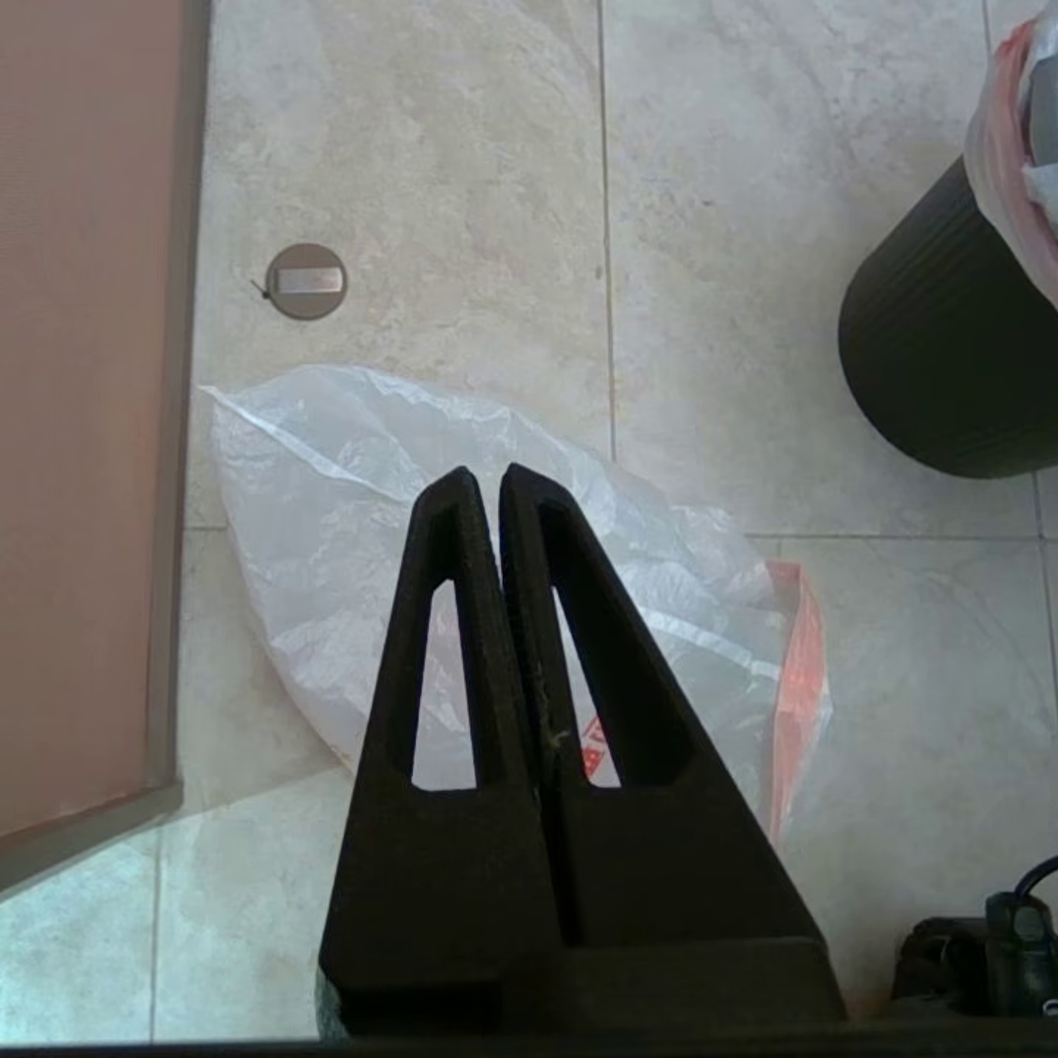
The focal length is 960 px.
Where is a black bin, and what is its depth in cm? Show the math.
Pixel: (983, 391)
Edges: (879, 245), (1050, 464)
Apparent size = sqrt((1050 - 879)**2 + (464 - 245)**2) = 278 px
Actual size ~ 18.2 cm
Depth = focal length * actual size / apparent size = 960 * 18.2 / 278 = 62.8 cm
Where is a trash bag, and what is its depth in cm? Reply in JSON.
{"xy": [337, 438], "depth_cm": 53.3}
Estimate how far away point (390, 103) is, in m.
0.740
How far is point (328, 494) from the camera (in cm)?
52.6
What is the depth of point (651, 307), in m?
0.713
